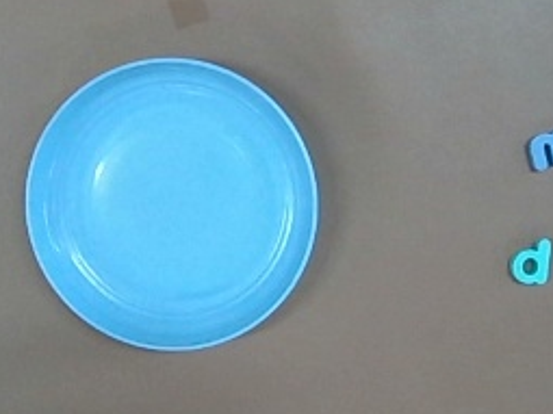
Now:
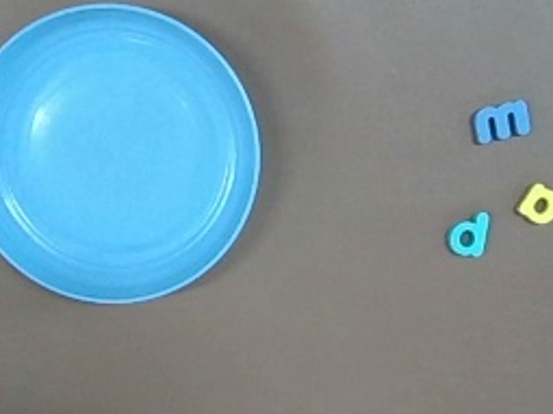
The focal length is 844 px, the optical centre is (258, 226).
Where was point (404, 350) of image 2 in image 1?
[473, 382]
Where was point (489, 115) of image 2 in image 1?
[544, 142]
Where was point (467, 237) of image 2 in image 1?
[530, 265]
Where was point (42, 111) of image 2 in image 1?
[102, 166]
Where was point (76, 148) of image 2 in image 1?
[137, 200]
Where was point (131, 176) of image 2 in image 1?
[191, 224]
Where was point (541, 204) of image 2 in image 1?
out of view
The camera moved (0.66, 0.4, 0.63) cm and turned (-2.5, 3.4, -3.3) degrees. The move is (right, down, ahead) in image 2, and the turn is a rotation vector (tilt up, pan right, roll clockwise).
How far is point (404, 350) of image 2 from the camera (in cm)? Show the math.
Same point in image 1: (473, 382)
Lens distortion: small
Without the rotation = (473, 382) rotated by (2.5, -3.4, 3.3) degrees = (411, 353)
Disparity in x = 411 - 404 = 7 px, too small to triangulate
Depth by eye ≈ 60.1 cm
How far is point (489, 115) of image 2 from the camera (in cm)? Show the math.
Same point in image 1: (544, 142)
Lens distortion: small
Without the rotation = (544, 142) rotated by (2.5, -3.4, 3.3) degrees = (496, 122)
Disparity in x = 496 - 489 = 7 px, too small to triangulate
Depth by eye ≈ 57.4 cm
